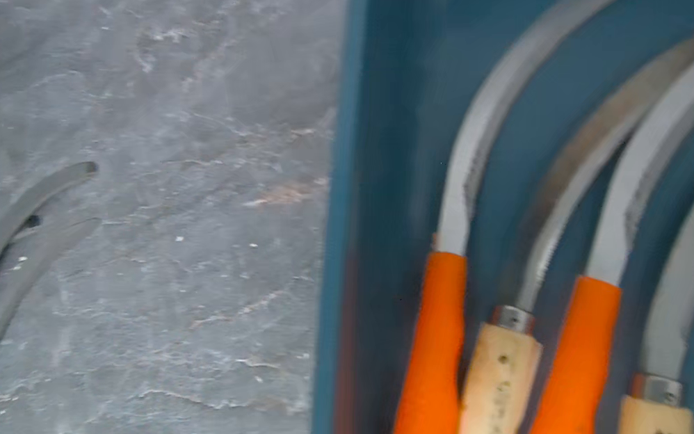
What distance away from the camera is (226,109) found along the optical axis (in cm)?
26.9

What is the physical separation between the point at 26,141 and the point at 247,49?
0.17 m

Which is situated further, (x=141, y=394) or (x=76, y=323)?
(x=76, y=323)

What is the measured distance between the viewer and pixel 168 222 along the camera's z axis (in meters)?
0.26

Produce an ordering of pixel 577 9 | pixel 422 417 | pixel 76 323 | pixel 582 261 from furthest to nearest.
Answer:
1. pixel 76 323
2. pixel 577 9
3. pixel 582 261
4. pixel 422 417

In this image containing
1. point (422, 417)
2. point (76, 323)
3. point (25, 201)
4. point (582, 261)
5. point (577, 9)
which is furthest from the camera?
point (25, 201)

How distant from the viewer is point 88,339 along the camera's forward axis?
0.26 metres

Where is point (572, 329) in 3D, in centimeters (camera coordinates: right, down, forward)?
(8.5, 4.1, 18.3)

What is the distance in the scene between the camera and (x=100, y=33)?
1.004 feet

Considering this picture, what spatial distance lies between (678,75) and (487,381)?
135mm

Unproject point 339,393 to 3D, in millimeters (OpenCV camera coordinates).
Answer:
(-3, 54, 147)

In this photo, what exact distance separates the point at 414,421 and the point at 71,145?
26.3 centimetres

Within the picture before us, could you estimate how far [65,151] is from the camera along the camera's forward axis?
29.3 centimetres

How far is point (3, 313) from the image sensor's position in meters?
0.28

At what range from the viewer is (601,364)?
0.590 ft

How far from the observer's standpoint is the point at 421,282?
8.13 inches

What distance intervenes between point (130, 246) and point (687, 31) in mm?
282

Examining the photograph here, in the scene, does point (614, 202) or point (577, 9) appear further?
point (577, 9)

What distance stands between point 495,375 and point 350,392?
0.06 metres

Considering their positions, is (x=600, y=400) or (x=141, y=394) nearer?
(x=600, y=400)

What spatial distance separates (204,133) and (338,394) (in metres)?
0.17

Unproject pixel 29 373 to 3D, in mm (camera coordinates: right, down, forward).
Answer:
(-198, 90, 264)

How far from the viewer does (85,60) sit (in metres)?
0.30
